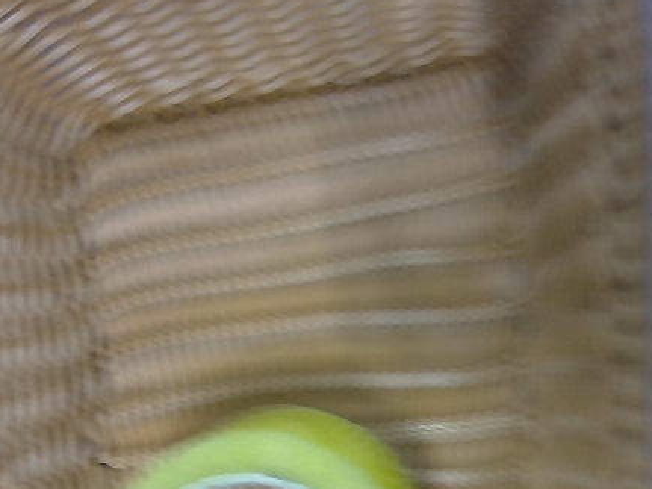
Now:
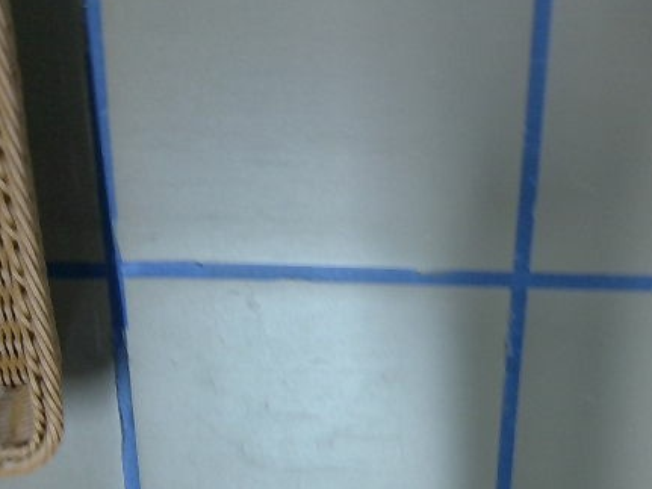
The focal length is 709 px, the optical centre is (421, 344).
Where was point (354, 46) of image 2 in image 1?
out of view
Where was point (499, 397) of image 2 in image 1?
out of view
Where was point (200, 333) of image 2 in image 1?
out of view
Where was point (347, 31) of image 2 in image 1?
out of view
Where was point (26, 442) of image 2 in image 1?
out of view
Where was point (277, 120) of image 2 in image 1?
out of view
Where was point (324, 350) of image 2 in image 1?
out of view
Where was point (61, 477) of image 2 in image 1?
out of view
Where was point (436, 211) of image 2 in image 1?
out of view
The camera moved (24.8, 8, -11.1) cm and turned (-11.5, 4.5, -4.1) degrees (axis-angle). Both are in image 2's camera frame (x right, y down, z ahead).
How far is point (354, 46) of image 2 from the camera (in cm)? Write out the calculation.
Match in image 1: out of view, so can't triangulate
Estimated depth ≈ 38.2 cm
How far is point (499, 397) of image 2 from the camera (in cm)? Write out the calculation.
Match in image 1: out of view, so can't triangulate
Estimated depth ≈ 43.8 cm
